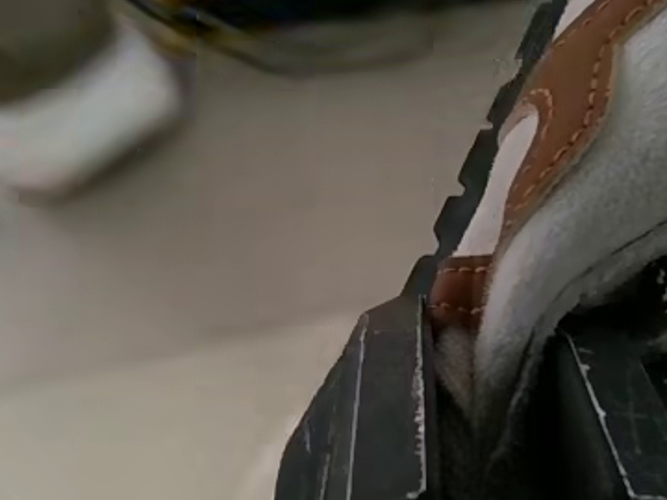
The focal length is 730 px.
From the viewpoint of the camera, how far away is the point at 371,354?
0.247 ft

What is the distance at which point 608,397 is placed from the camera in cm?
6.6

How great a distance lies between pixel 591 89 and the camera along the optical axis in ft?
0.240

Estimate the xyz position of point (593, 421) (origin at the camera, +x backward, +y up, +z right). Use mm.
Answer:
(-64, -16, 24)

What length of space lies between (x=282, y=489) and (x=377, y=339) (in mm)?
20

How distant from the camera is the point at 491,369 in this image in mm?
76

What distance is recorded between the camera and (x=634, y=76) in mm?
70

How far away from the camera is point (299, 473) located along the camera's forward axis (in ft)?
0.216

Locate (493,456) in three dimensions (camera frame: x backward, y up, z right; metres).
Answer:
(-0.077, -0.023, 0.017)

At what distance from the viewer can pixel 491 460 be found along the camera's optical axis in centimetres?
7.7

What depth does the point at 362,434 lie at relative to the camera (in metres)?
0.065

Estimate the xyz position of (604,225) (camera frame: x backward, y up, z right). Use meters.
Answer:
(-0.070, 0.003, 0.027)

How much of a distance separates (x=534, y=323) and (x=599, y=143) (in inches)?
0.76

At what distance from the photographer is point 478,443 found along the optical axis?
77 millimetres
